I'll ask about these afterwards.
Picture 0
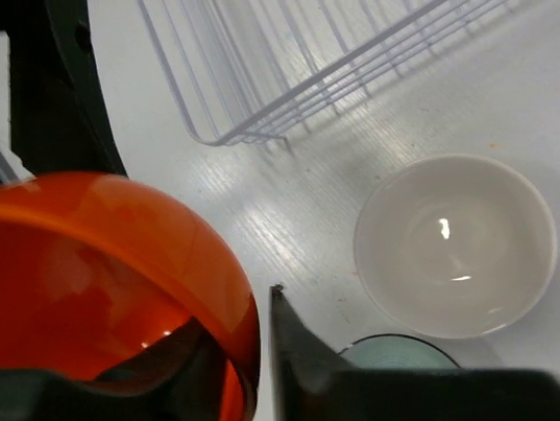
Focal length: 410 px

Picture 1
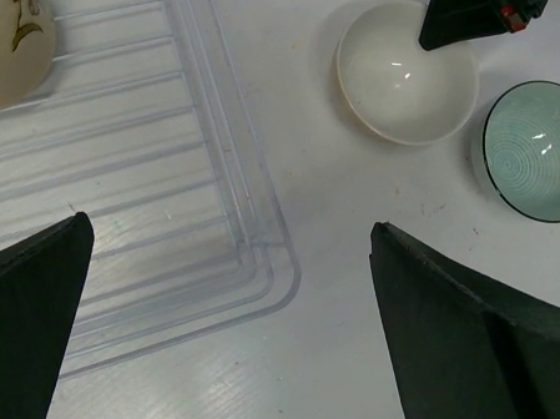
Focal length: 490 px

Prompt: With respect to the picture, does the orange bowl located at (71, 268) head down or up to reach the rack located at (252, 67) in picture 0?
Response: up

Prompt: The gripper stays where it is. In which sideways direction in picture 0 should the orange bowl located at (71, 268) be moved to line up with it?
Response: right

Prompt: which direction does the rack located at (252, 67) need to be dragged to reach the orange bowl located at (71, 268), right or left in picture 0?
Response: left

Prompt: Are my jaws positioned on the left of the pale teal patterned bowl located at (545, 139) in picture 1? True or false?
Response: true

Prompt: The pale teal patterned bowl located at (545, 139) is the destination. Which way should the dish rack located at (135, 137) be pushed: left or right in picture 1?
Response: right

